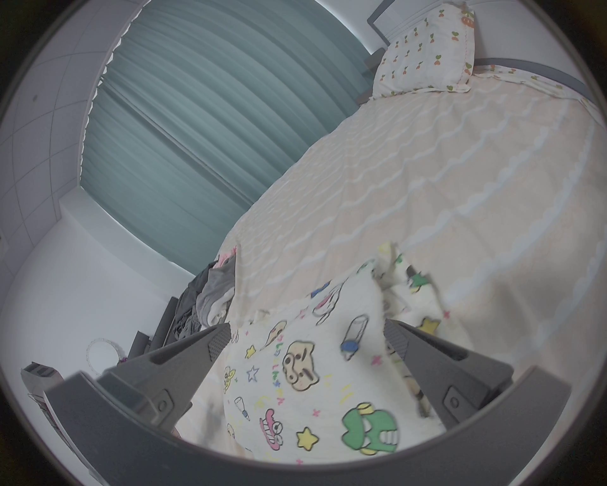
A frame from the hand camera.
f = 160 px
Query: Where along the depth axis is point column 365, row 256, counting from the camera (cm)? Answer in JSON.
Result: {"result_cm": 21.7}
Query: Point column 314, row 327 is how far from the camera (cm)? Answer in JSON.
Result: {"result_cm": 15.2}
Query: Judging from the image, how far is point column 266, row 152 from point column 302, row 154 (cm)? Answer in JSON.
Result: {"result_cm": 31.2}
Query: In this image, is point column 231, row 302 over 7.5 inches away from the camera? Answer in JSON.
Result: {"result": true}
